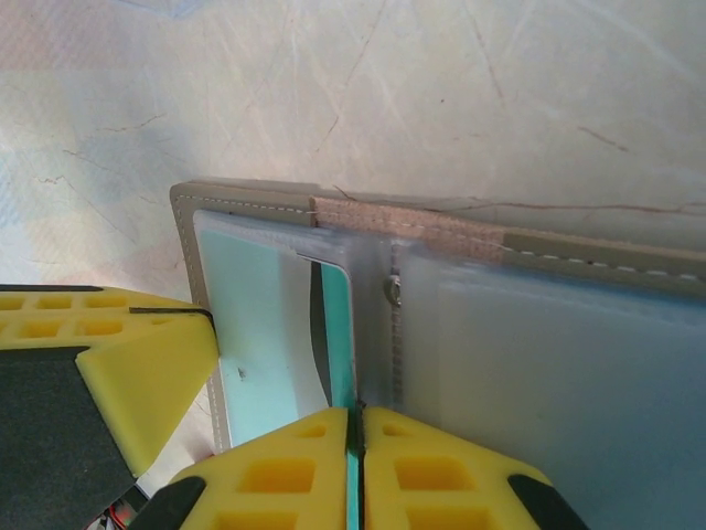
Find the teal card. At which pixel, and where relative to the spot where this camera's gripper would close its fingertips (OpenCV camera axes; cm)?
(248, 309), offset (-2.7, -2.4, 1.9)

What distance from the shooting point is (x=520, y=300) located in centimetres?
6.6

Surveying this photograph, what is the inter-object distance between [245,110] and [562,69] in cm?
6.8

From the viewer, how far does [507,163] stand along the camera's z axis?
2.61 inches

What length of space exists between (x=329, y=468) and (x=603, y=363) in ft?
0.14

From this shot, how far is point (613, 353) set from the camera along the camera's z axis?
0.06 metres

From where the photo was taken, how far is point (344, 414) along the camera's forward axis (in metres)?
0.08

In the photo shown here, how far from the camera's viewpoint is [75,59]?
0.14m

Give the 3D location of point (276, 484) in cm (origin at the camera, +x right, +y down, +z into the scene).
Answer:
(-1.2, 3.6, 7.1)

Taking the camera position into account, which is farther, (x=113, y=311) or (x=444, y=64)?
(x=113, y=311)

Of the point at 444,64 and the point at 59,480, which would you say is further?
the point at 59,480

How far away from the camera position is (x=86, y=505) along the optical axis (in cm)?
9.9

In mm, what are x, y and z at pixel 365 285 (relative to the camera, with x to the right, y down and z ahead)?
(3, 4, 83)

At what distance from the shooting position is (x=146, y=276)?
0.17 meters

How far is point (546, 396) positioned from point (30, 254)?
317 millimetres

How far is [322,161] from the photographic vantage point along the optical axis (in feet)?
0.30

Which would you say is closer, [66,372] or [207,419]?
[66,372]

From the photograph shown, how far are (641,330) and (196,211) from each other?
105mm
